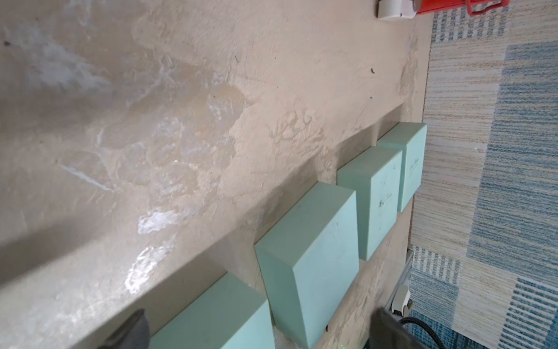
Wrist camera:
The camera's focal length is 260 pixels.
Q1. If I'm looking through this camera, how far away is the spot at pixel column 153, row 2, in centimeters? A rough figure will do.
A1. 11 centimeters

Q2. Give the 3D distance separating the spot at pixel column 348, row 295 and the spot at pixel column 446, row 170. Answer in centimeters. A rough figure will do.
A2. 35 centimeters

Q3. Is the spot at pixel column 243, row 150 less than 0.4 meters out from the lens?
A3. yep

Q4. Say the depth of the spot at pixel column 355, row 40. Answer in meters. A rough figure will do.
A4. 0.25 meters

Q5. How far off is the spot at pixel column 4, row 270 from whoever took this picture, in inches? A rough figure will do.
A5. 3 inches

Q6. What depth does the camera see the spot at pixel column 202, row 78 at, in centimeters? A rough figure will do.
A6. 13 centimeters

